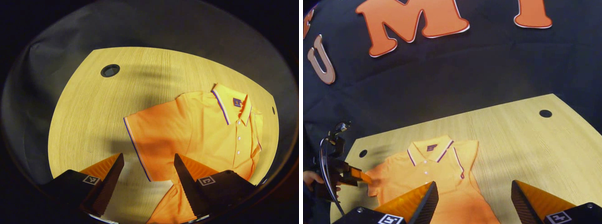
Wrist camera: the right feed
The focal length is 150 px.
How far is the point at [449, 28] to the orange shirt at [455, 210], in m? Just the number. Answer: 0.567
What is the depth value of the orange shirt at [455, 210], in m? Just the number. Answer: 0.262
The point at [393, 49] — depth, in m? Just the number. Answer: 0.424
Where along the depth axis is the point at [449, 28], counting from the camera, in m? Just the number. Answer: 0.386
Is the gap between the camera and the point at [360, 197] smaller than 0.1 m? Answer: No
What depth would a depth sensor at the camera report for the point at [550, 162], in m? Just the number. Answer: 0.304
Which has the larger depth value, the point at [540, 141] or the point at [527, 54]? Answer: point at [527, 54]
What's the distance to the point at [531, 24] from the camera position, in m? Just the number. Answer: 0.354
